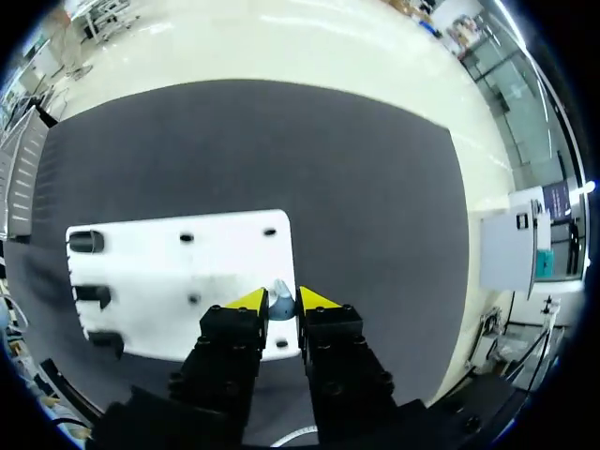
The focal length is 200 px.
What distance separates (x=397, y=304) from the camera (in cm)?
21.8

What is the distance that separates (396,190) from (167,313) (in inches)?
12.19

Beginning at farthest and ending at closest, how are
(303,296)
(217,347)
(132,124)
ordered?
(132,124) > (303,296) > (217,347)

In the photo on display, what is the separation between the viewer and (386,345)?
209 mm

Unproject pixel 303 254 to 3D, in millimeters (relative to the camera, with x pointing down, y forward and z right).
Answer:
(36, 199, 15)

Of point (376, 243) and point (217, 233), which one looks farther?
point (376, 243)

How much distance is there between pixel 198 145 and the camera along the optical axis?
0.618 ft

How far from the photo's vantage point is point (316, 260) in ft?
0.66

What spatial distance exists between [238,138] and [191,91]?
103 mm

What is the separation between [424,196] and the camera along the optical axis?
0.25 metres

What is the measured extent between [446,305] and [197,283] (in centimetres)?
38.4

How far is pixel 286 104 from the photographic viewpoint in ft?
0.71

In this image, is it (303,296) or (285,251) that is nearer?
(303,296)

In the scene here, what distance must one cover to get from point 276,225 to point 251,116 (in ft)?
0.42

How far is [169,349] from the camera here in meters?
0.15

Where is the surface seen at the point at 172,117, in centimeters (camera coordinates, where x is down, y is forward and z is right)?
(-12.1, 18.5, -13.8)

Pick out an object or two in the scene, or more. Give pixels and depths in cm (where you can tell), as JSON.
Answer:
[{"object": "small pale blue earbud", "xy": [279, 295]}, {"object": "board", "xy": [170, 267], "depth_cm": 16.6}]

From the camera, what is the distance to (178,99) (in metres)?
0.19
